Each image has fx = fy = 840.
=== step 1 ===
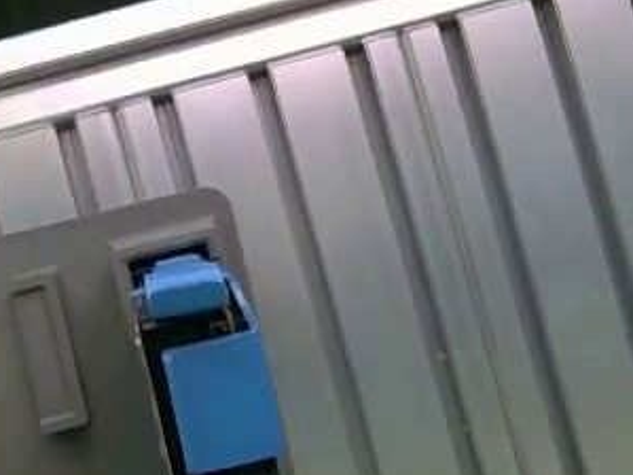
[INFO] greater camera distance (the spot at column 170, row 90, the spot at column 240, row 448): the spot at column 170, row 90
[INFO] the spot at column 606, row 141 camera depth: 35.7 cm
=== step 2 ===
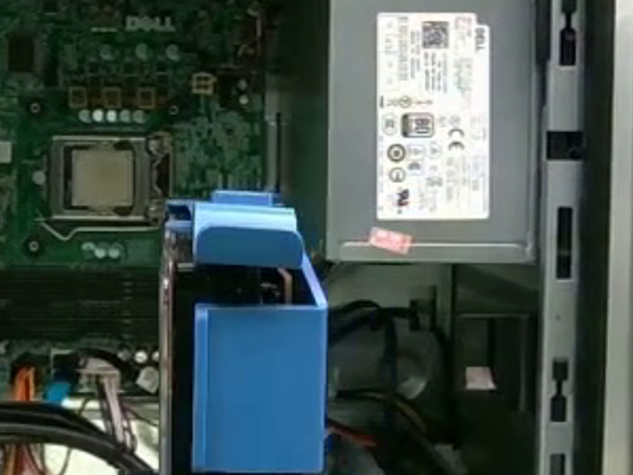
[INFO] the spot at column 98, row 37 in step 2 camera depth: 43.3 cm
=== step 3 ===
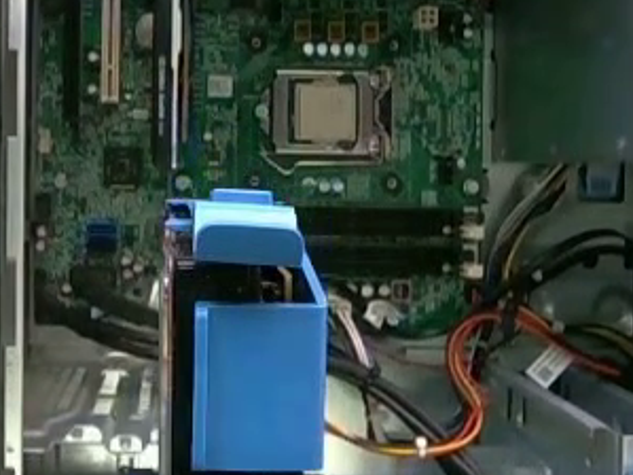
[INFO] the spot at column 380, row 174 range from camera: 46.5 cm
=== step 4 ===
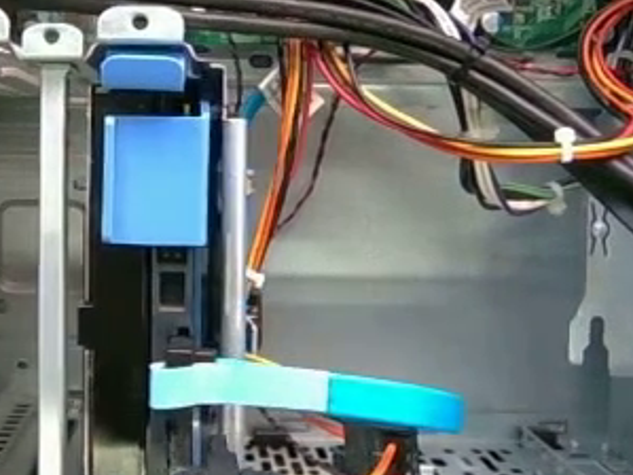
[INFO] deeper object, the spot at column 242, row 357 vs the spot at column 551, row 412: the spot at column 551, row 412
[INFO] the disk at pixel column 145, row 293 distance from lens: 17.3 cm
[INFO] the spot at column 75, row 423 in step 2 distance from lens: 39.5 cm
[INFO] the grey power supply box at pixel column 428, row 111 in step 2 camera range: 32.4 cm
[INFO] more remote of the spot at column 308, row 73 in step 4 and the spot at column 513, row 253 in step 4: the spot at column 513, row 253 in step 4
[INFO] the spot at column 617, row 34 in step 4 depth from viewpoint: 31.9 cm
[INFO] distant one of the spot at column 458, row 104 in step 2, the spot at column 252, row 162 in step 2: the spot at column 252, row 162 in step 2
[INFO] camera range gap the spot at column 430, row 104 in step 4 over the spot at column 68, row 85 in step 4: 16.5 cm
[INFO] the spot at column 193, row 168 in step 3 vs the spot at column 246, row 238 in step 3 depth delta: 32.0 cm
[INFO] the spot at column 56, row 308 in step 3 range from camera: 41.6 cm
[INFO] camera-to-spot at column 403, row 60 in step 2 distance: 32.0 cm
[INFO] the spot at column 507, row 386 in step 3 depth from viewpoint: 43.6 cm
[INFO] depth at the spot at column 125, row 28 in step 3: 43.2 cm
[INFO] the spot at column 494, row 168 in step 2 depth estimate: 33.0 cm
